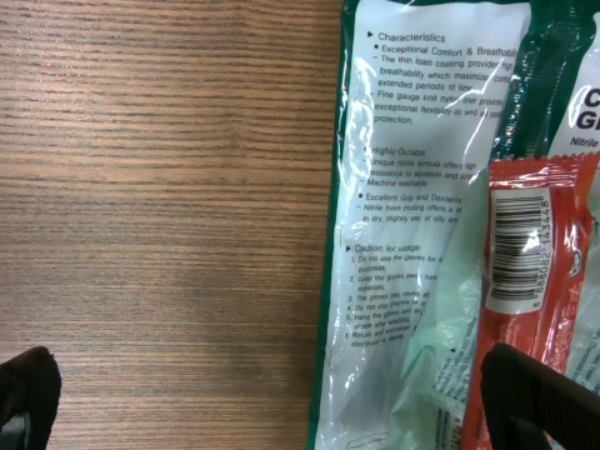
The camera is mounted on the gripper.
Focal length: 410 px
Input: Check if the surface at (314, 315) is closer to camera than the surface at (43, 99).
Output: no
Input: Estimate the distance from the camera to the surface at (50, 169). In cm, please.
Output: 13.6 centimeters
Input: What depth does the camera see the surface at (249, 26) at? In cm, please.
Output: 13.3 centimeters
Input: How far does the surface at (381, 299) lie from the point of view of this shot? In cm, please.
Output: 14.7 centimeters
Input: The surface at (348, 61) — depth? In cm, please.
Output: 12.8 centimeters
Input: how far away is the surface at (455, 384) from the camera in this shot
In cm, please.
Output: 14.1 centimeters
